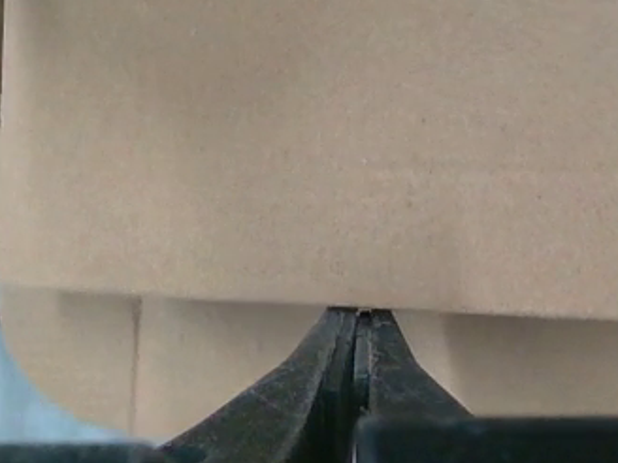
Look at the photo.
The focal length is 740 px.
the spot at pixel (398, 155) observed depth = 0.128 m
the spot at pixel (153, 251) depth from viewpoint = 0.143 m
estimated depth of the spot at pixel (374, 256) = 0.130 m
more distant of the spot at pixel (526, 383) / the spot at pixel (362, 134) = The spot at pixel (526, 383)
